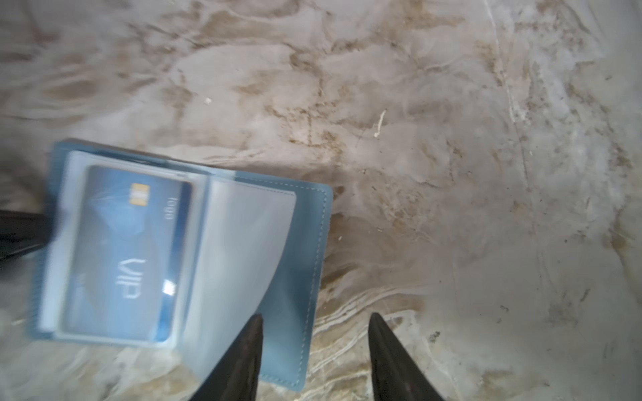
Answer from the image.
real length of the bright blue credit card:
3.5 inches
